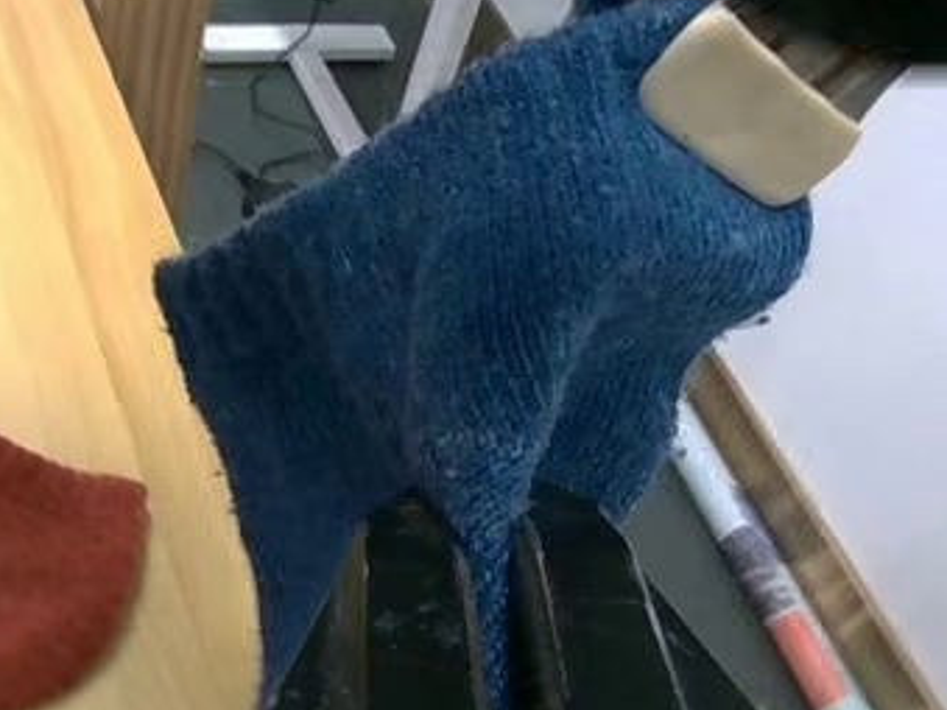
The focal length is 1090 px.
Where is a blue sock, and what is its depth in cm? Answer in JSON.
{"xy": [470, 317], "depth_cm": 9.1}
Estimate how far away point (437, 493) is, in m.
0.086
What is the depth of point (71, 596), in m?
0.256
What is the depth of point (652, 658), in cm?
7.0
